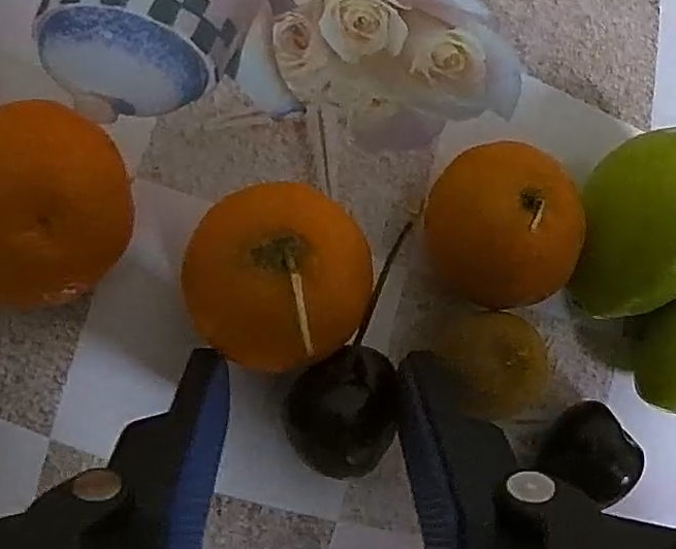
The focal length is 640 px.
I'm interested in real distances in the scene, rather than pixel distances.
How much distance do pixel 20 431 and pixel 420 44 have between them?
13.6 centimetres

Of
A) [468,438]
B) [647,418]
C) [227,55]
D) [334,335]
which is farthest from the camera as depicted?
[647,418]

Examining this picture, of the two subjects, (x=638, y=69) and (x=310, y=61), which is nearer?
(x=310, y=61)

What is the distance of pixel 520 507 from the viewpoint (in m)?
0.077

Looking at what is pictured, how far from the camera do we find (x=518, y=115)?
0.162 metres

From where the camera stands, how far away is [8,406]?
12.5 cm

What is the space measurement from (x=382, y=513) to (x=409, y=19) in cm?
12.4

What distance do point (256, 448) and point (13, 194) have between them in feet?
0.247

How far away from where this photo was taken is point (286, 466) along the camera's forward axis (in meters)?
0.139

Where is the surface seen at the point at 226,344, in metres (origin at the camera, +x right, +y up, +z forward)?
(-0.021, -0.013, 0.119)

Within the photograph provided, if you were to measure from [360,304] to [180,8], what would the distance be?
0.276ft

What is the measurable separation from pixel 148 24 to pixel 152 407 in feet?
0.294

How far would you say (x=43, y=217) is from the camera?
0.101 metres

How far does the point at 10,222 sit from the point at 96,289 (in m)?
0.036

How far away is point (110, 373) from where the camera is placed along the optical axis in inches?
5.17

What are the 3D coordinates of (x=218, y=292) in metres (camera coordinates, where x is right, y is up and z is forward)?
(-0.022, -0.003, 0.115)

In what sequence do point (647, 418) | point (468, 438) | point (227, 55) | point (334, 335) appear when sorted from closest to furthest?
point (468, 438)
point (334, 335)
point (227, 55)
point (647, 418)

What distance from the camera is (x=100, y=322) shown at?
0.432 ft

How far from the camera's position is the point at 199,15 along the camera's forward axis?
14.2 centimetres

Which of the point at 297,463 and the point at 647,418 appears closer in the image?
the point at 297,463

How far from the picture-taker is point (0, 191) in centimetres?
9.7

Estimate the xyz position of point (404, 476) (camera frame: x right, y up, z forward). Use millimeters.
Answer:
(16, -48, 146)

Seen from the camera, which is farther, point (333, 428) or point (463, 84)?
point (463, 84)
